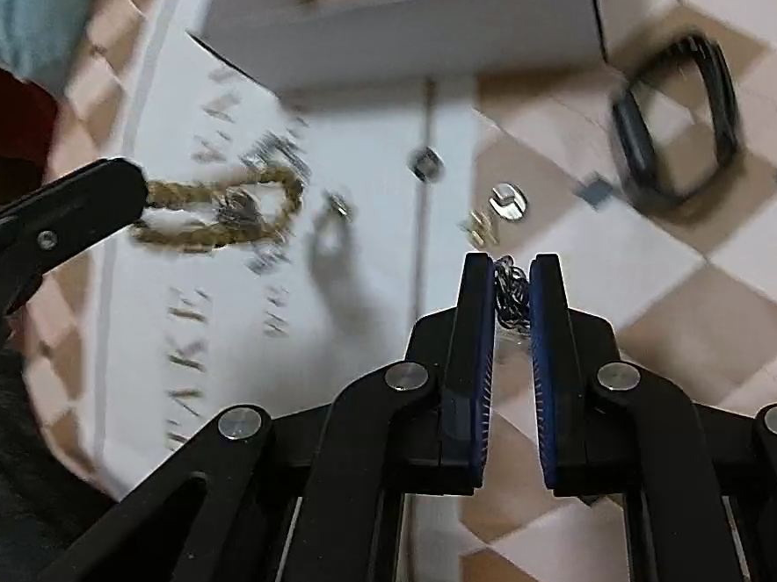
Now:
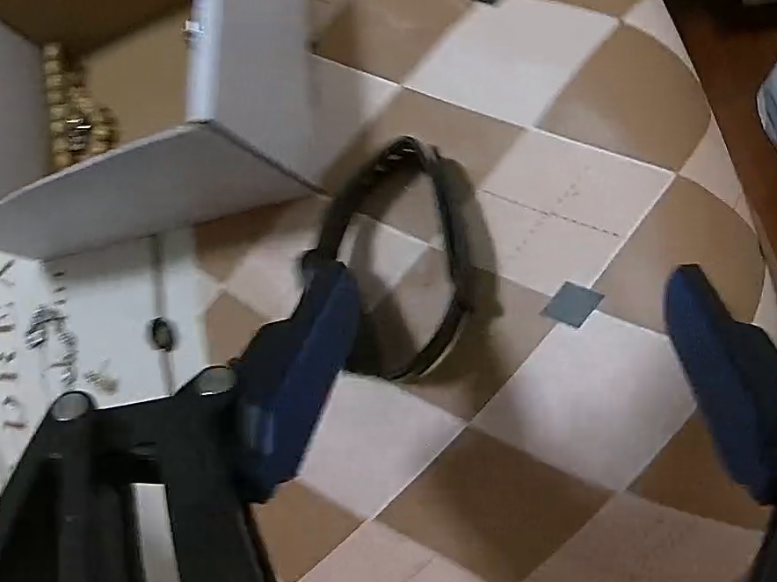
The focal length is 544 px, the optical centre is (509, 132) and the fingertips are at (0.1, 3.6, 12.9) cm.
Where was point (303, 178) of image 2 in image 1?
[605, 49]
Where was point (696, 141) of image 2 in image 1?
out of view
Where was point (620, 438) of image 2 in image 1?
out of view
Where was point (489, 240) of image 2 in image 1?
[740, 120]
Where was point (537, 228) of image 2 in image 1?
[775, 119]
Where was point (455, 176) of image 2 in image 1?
[726, 68]
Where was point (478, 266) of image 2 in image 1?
[736, 136]
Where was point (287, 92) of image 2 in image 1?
out of view
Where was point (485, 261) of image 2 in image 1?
[738, 135]
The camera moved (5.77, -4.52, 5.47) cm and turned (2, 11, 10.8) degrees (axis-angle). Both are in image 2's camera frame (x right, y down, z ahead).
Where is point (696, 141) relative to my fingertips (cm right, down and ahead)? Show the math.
Same point in image 1: out of view, so can't triangulate
Depth by eye ≈ 16.8 cm
Right of the camera ≈ 6.0 cm
Down from the camera ≈ 0.3 cm
Offset = (right, down, depth) - fingertips = (6.0, 0.3, 16.8) - (0.1, 3.6, 12.9) = (5.9, -3.3, 3.9) cm
If I closed now, would that point be between the fingertips? no
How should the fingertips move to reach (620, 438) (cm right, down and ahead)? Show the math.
Same point in image 1: out of view, so can't triangulate
Depth by eye ≈ 13.5 cm
Right of the camera ≈ 3.1 cm
Down from the camera ≈ 8.8 cm
Offset = (right, down, depth) - fingertips = (3.1, 8.8, 13.5) - (0.1, 3.6, 12.9) = (3.0, 5.2, 0.6) cm
If I closed now, would that point be between the fingertips? no
